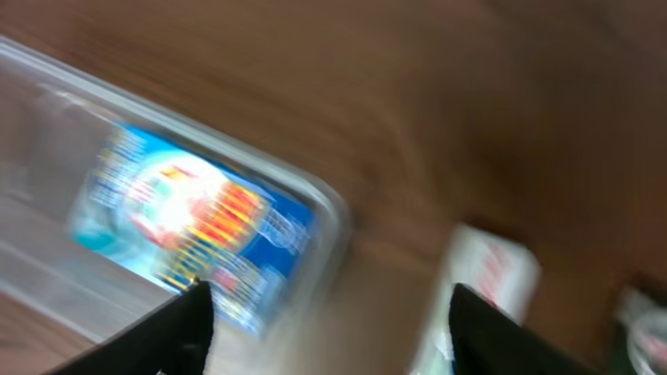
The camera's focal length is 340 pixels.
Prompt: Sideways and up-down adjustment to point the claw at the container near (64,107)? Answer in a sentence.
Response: For a straight-on approach to the container near (64,107), shift the end effector 24.9 centimetres left and 0.8 centimetres up.

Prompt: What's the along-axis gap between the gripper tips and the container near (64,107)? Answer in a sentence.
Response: The approach-axis offset between the TCP and the container near (64,107) is 23.9 centimetres.

